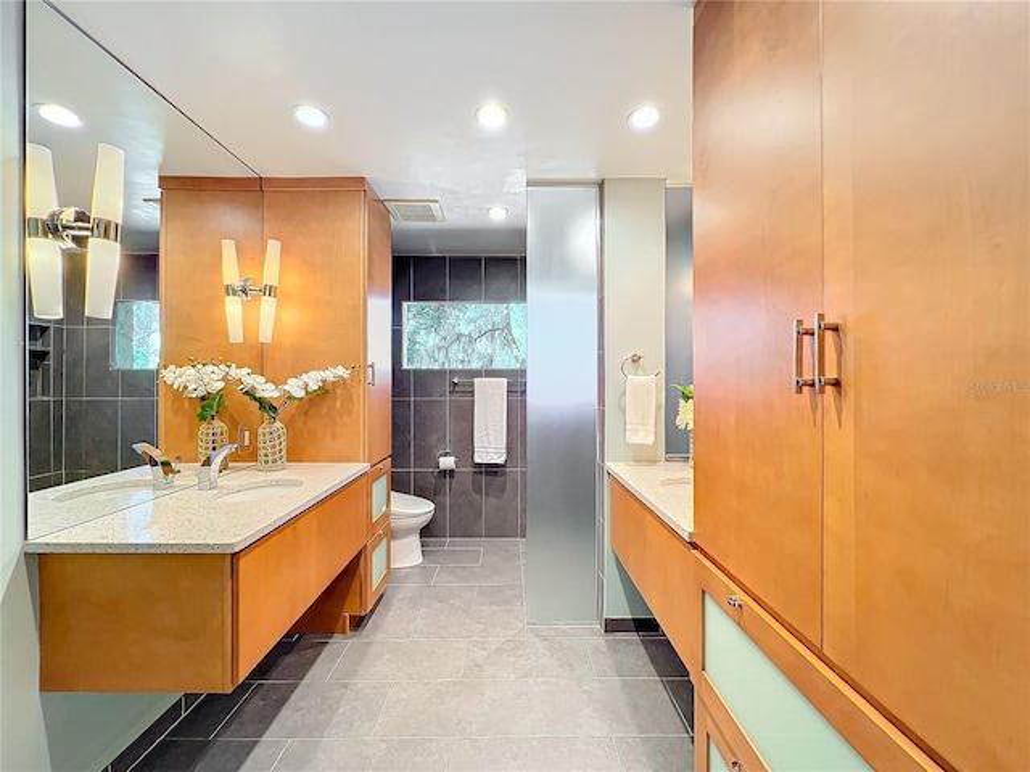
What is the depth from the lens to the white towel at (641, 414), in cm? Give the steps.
Opposite edges: (640, 375), (640, 445)
True size across the view ≈ 35.2 cm
Size in pixels = 445 - 375 = 70 px
Focal length ≈ 470 px
Distance from the camera = focal length × true size / size in pixels = 470 × 35.2 / 70 = 236.3 cm
